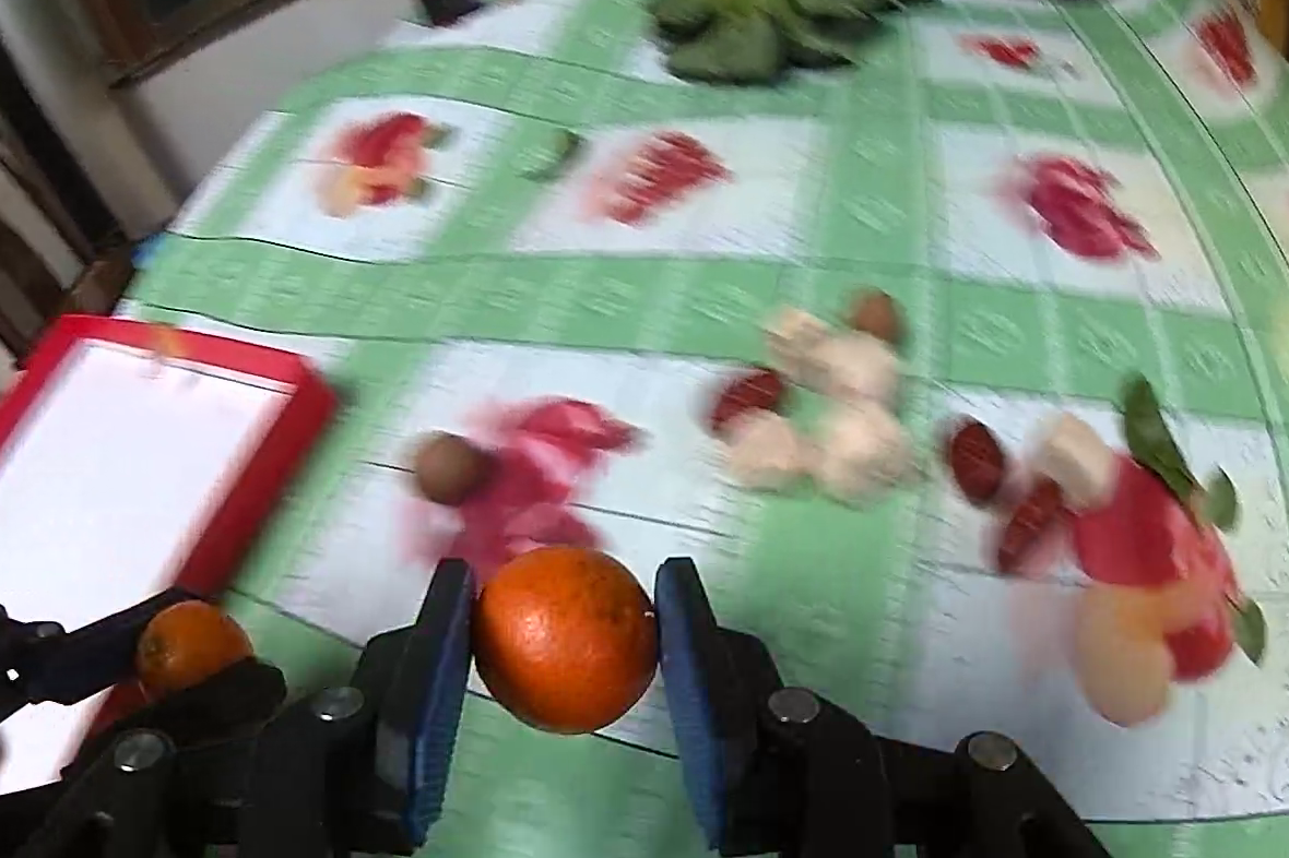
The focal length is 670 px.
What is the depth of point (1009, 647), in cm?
13.8
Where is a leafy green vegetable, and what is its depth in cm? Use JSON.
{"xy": [759, 13], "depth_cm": 35.5}
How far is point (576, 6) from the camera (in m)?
0.436
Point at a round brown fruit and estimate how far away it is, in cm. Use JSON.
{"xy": [449, 466], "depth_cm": 21.5}
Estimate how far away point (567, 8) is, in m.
0.434
